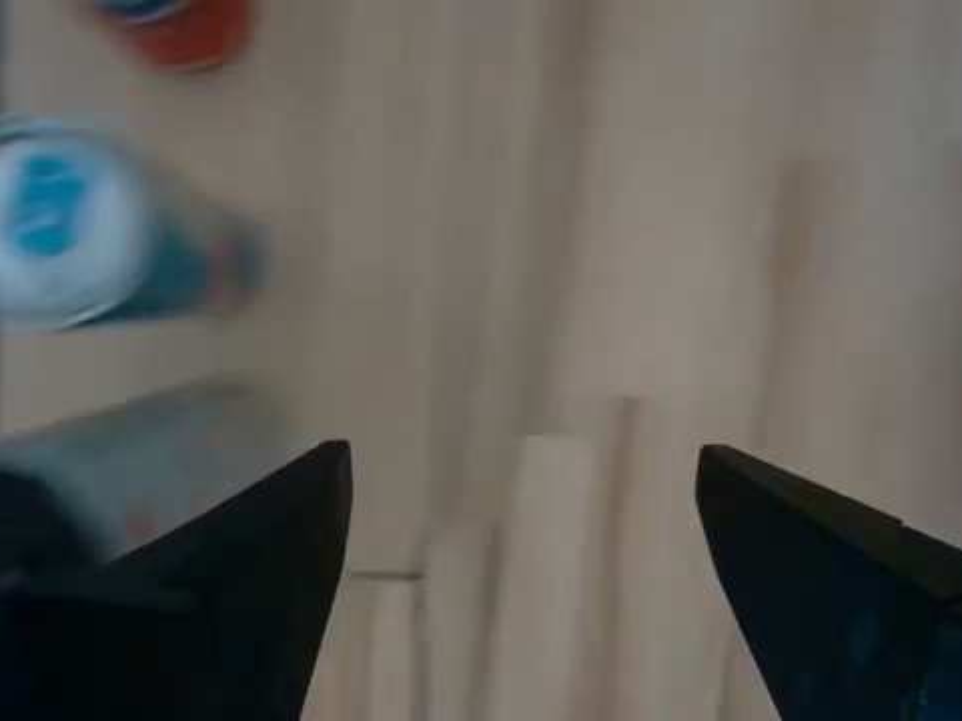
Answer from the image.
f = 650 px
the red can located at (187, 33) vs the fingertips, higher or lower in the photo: Higher.
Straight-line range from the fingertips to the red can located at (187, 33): 0.233 meters.
